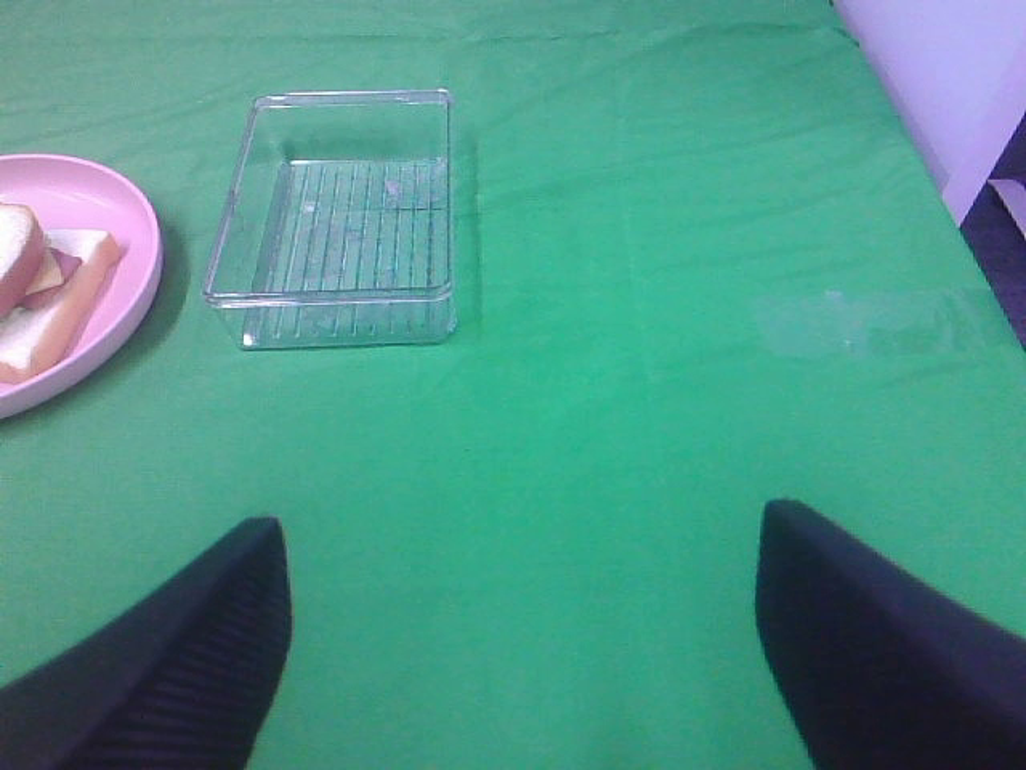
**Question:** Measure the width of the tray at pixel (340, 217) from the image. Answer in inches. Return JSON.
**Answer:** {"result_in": 5.7}

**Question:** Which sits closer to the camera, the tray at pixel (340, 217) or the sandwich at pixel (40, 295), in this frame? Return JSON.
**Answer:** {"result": "sandwich"}

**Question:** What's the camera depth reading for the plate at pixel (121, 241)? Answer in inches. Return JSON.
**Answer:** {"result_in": 19.9}

